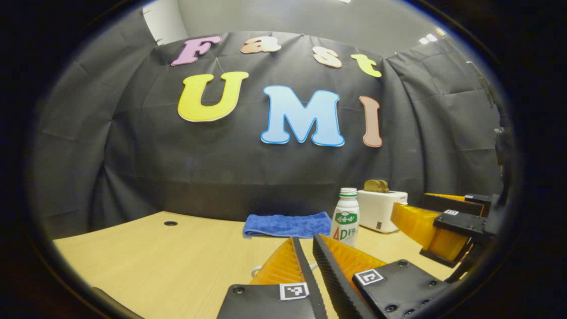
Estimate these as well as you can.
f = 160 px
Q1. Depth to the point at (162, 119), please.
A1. Around 0.605 meters

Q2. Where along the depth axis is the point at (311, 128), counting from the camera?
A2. Around 0.722 meters

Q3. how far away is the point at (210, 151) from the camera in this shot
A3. Around 0.651 meters

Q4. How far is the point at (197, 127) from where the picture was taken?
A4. Around 0.651 meters

